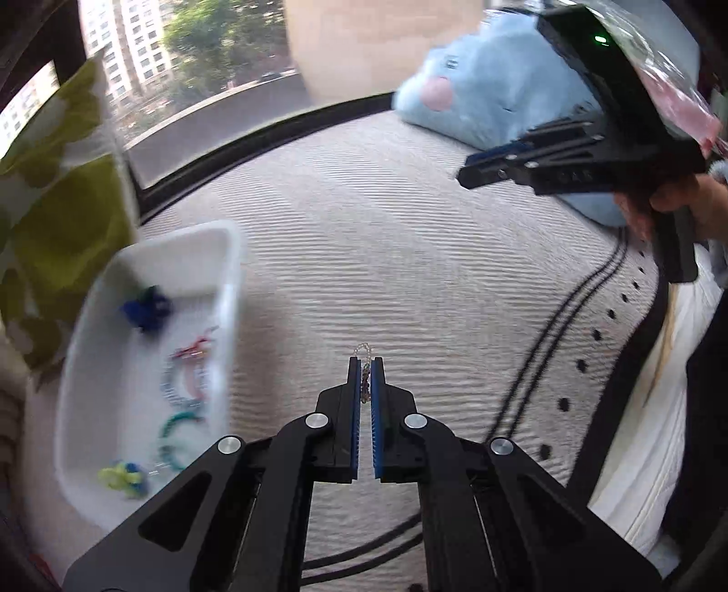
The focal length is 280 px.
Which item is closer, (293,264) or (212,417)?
(212,417)

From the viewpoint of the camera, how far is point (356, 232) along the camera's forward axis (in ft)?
1.038

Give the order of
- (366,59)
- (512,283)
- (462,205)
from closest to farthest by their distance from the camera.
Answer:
(512,283) → (462,205) → (366,59)

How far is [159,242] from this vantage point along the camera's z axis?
233 millimetres

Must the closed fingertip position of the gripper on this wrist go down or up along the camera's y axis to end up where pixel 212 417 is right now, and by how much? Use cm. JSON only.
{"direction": "down", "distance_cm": 3.7}

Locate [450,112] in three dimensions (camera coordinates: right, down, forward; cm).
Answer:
(15.1, -31.8, 39.2)

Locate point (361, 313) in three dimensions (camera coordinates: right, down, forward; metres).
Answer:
(-0.001, 0.016, 0.254)

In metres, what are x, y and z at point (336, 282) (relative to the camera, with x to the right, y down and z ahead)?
(-0.027, -0.014, 0.277)

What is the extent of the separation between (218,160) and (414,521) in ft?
1.965

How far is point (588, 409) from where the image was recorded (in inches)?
7.10

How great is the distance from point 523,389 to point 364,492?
0.505 feet

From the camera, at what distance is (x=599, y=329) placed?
0.737 feet

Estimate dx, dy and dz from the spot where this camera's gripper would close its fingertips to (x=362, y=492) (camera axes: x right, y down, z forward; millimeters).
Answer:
(-1, 108, 38)

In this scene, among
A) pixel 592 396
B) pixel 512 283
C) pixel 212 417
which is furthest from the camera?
pixel 512 283

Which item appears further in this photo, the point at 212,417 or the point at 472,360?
the point at 472,360

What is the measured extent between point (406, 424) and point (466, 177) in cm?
17.4

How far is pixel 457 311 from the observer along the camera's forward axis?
0.250 m

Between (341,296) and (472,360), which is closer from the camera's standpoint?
(472,360)

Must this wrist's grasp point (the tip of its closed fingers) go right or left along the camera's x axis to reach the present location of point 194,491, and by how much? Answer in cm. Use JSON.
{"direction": "left", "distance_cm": 3.9}

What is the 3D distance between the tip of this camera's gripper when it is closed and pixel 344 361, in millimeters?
101

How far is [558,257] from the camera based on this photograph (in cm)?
28.3

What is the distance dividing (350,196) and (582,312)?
12.64 inches

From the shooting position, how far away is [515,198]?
0.348 metres

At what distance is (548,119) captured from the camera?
0.282 m

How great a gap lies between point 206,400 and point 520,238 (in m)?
0.381

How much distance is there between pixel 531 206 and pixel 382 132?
31.2 centimetres

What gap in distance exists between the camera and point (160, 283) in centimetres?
26.2
